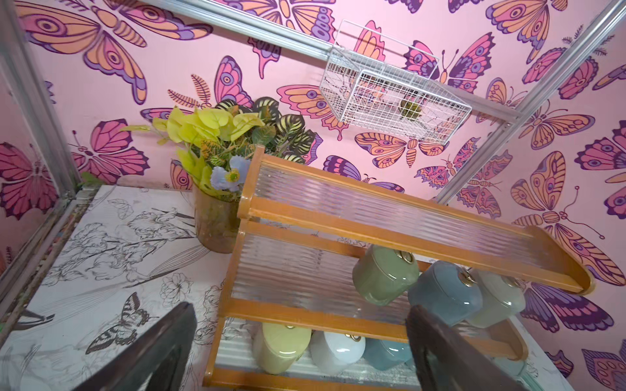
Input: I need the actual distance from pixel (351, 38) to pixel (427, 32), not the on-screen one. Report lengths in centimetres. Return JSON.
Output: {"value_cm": 18.6}
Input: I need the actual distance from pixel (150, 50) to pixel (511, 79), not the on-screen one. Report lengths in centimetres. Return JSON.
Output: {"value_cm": 91.2}
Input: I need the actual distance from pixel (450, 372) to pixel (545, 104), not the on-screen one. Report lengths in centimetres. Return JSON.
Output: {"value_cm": 95.1}
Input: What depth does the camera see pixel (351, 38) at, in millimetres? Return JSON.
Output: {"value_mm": 475}
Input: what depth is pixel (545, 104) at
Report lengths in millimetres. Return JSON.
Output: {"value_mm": 657}
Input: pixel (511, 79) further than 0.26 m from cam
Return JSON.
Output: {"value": true}
